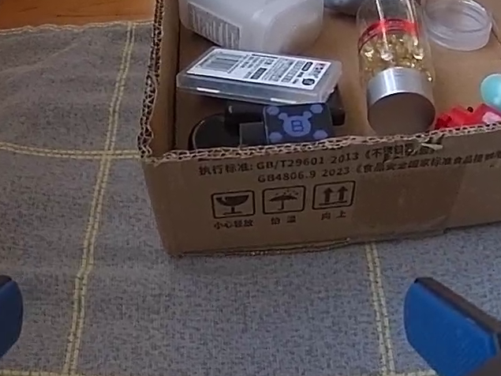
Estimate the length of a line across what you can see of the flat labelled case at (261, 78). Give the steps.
True size: about 8.8 cm
Edges: (184, 69), (335, 87)
Size in pixels = sqrt((335 - 184)^2 + (87 - 69)^2) = 152 px
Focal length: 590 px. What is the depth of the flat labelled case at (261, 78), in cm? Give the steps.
Distance from the camera = focal length * true size / size in pixels = 590 * 8.8 / 152 = 34.2 cm
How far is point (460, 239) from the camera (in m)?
0.302
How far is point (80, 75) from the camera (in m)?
0.416
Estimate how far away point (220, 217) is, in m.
0.282
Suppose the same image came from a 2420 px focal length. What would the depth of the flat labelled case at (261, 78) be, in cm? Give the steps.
Distance from the camera = focal length * true size / size in pixels = 2420 * 8.8 / 152 = 140.1 cm
